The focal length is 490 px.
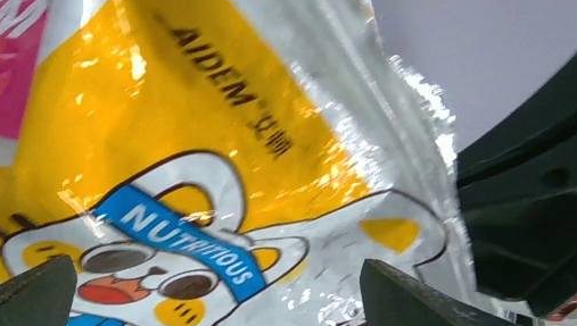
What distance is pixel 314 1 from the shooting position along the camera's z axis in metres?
0.12

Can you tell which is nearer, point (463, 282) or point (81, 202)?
point (81, 202)

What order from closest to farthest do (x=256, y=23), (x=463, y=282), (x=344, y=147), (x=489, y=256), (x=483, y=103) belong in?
1. (x=256, y=23)
2. (x=344, y=147)
3. (x=463, y=282)
4. (x=489, y=256)
5. (x=483, y=103)

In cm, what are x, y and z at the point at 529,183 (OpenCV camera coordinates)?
(8.2, 0.8, 17.9)

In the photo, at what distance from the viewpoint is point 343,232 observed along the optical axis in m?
0.16

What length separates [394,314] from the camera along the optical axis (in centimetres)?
12.2

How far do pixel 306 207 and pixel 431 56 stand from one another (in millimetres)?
633

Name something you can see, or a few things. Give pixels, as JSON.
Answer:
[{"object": "bag", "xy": [192, 212]}]

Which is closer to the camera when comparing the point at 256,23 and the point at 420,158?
the point at 256,23

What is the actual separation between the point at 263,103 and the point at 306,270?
0.204 feet

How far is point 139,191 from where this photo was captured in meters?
0.12

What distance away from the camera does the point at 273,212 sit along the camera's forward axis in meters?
0.15

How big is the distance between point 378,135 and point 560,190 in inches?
2.82

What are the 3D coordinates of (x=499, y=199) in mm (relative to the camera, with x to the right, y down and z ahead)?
(73, 13, 183)

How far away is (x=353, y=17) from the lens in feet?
0.41

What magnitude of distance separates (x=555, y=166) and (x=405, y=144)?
0.06 m

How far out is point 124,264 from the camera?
14.0 cm

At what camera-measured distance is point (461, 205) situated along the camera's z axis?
186 millimetres
